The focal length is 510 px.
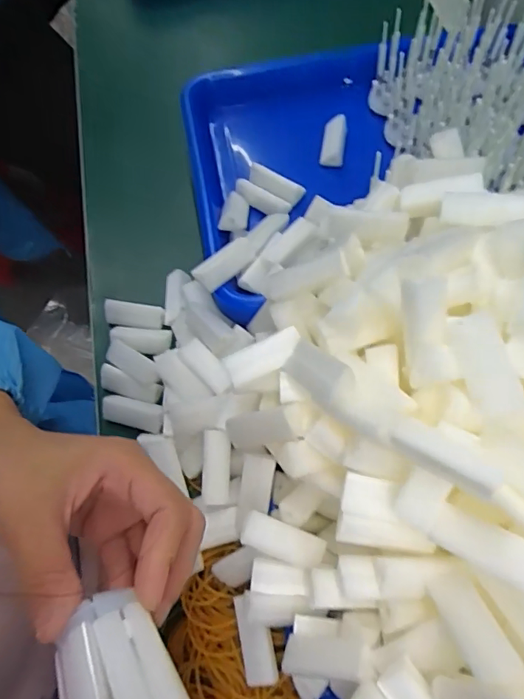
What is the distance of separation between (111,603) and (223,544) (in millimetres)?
121

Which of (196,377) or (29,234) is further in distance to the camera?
(29,234)

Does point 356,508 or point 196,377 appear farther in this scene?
point 196,377

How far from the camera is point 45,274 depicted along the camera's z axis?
3.770ft

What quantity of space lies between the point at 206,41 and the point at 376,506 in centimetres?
61.8

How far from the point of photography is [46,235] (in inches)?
42.59

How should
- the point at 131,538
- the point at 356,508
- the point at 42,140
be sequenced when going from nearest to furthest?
the point at 356,508, the point at 131,538, the point at 42,140

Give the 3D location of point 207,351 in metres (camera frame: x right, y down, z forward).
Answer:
(-0.036, 0.001, 0.343)

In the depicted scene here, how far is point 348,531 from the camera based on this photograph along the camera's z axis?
0.239m

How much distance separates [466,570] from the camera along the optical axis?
8.84 inches

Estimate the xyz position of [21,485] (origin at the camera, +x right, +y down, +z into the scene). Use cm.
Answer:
(-11.1, 6.3, 23.5)

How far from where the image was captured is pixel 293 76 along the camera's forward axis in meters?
0.473

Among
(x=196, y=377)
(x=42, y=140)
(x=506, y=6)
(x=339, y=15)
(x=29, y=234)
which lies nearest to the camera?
(x=196, y=377)

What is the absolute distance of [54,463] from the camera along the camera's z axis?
0.243 metres

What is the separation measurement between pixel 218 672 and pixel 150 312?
0.250m

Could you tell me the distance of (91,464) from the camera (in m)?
0.243

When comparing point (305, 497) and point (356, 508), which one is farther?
point (305, 497)

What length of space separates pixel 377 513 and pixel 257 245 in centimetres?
21.0

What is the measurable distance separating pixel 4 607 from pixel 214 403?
16.5cm

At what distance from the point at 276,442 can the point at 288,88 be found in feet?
1.177

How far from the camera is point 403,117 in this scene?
437 mm

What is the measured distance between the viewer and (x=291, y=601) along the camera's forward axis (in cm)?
27.5

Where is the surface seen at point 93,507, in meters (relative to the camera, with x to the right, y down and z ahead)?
(-0.089, 0.083, 0.268)
